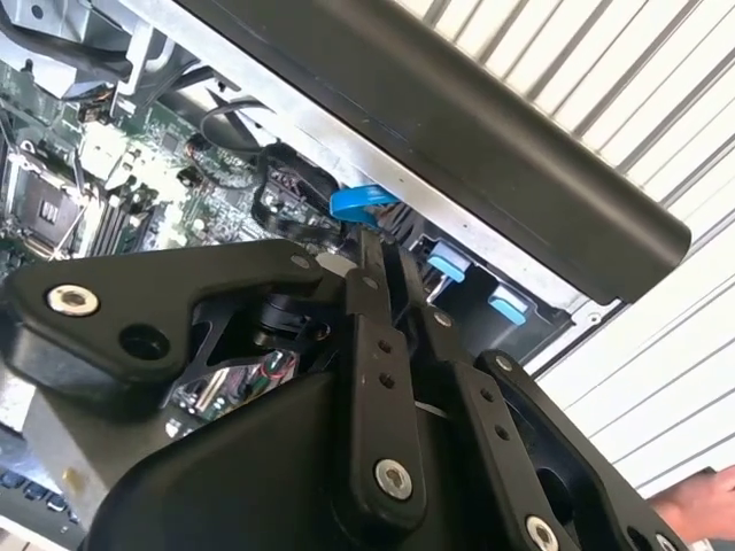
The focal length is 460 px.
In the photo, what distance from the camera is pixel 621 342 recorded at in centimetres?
35.7

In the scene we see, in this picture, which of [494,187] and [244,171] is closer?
[494,187]

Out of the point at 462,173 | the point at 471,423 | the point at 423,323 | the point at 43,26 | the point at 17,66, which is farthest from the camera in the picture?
the point at 17,66

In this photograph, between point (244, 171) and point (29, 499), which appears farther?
point (29, 499)

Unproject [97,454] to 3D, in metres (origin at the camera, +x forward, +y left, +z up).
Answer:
(0.064, 0.038, -0.026)

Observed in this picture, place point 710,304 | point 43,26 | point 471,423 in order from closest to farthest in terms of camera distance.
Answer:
point 471,423 < point 43,26 < point 710,304

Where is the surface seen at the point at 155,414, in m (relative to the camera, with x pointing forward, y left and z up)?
(0.073, 0.034, -0.023)

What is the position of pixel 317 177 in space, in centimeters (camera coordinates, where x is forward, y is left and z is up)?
(32.1, 3.4, 6.8)

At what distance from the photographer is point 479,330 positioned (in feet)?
0.828

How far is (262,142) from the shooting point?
32.8 cm

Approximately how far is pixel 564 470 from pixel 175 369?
0.266 ft

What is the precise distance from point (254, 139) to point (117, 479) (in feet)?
0.966

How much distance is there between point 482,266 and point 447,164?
50 mm

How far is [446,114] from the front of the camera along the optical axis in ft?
0.483

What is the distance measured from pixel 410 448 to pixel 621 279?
0.123 m

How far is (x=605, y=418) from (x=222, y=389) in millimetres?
349

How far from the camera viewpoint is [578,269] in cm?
16.1

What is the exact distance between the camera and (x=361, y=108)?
0.495 ft

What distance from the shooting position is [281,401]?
79mm

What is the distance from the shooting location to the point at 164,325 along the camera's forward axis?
7.5cm

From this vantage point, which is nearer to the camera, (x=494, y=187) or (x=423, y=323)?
(x=423, y=323)

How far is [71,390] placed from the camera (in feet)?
0.221

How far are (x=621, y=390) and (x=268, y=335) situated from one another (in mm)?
366
